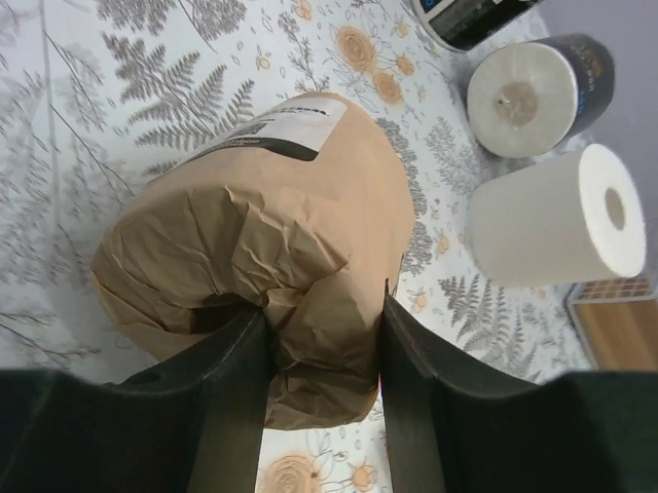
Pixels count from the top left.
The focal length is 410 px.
**What's the z-distance of the tan roll near (258, 227) from the camera? No need to be exact. Use a full sentence.**
The camera is separated from the tan roll near (258, 227) by 107 mm.

**How far back from the lens is point (401, 38)? No need to be exact. Use a full sentence.**
In this image, the depth of point (401, 38) is roughly 368 mm.

**Not the pixel distance, the real one: how far is point (219, 450) from the tan roll near (258, 227)? No need to be exact. Use a full sentence.**
The vector from point (219, 450) to the tan roll near (258, 227) has a length of 56 mm.

**What distance is point (338, 272) from the camera at? No need to be exact. Use a full sentence.**
In this image, the depth of point (338, 272) is roughly 109 mm.

**Which one is less deep in the scene, point (512, 185) or point (299, 86)? Use a full sentence.**
Between point (512, 185) and point (299, 86), the lens is nearest to point (299, 86).

**i need the depth for point (219, 450)
No need to be exact. Use a full sentence.**
The depth at point (219, 450) is 67 mm.

